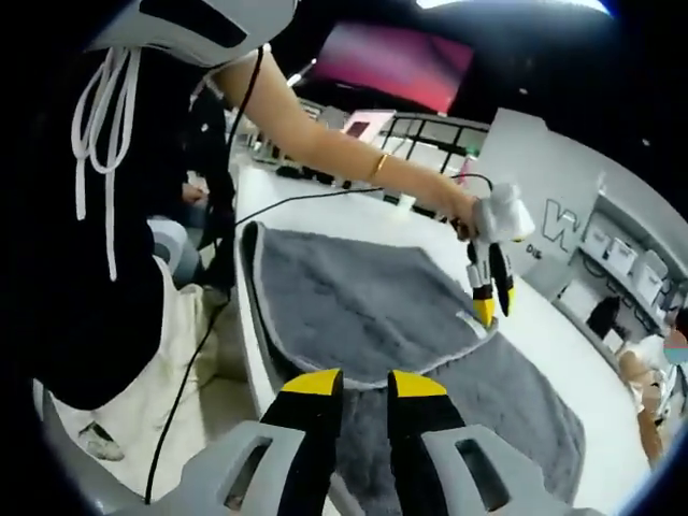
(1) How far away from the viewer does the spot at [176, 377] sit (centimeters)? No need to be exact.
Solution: 19 cm from the camera.
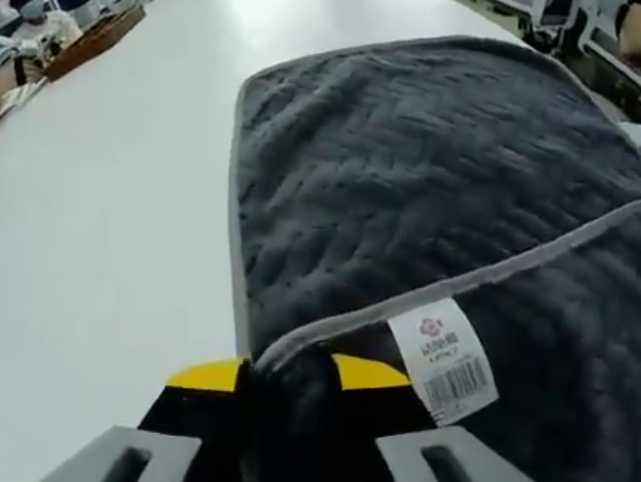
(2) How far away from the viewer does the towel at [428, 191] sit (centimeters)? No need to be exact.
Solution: 17 cm from the camera.
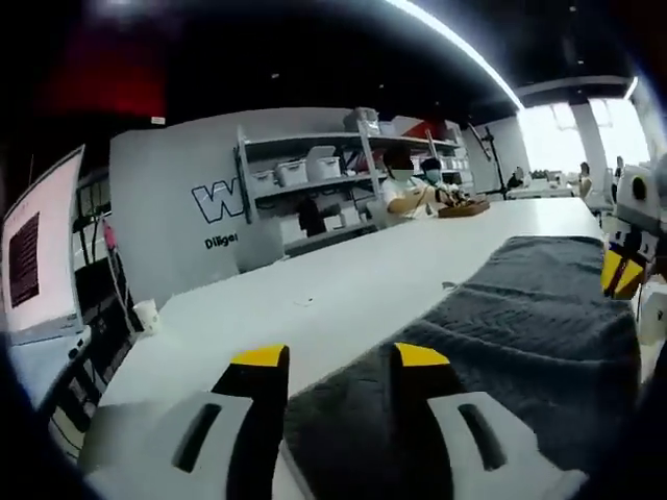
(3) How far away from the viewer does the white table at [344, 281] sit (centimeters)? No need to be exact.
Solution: 57 cm from the camera.
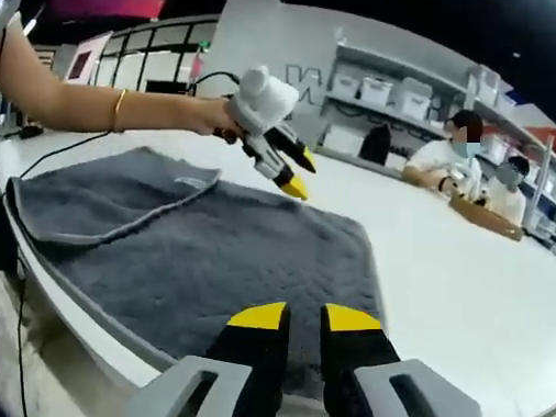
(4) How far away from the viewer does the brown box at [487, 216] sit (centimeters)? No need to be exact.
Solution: 64 cm from the camera.
